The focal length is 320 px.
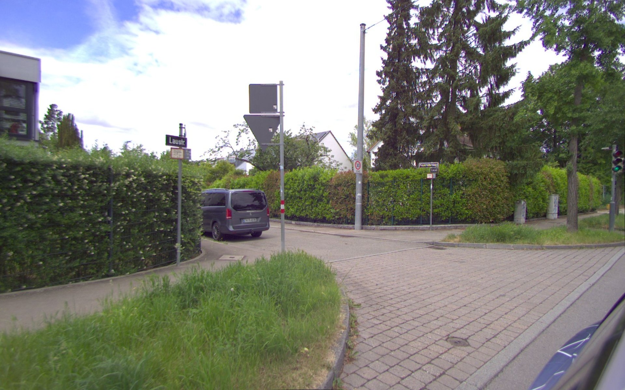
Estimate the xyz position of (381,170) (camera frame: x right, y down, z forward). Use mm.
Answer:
(3384, -941, 14849)

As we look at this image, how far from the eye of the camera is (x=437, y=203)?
13682 millimetres

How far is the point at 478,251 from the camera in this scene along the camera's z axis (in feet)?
29.6

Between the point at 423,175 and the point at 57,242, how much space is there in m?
12.7

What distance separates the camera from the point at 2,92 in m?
14.6

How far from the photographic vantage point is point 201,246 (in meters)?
9.31

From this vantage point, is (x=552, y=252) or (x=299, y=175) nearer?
(x=552, y=252)

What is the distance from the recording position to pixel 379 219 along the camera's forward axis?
15.1m

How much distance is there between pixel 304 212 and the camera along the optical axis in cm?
1816

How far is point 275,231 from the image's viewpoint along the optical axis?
14.9m

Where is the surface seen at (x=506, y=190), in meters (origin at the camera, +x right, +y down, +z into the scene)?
(8.89, -0.01, 14.45)

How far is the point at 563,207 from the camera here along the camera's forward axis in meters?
20.2

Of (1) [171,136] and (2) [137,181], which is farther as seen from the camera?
(1) [171,136]

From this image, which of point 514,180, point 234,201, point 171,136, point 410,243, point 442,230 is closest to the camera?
point 171,136

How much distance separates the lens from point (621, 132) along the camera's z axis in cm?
1571

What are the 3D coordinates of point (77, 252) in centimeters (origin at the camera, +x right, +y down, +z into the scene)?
(-353, 91, 494)

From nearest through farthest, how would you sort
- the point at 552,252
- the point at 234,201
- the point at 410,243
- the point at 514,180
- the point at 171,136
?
the point at 171,136, the point at 552,252, the point at 410,243, the point at 234,201, the point at 514,180

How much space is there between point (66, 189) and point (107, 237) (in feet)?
4.06

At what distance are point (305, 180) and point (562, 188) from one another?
1602cm

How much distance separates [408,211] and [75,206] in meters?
12.3

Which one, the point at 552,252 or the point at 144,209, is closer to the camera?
the point at 144,209

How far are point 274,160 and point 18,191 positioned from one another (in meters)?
20.6

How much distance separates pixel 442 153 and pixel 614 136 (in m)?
8.66
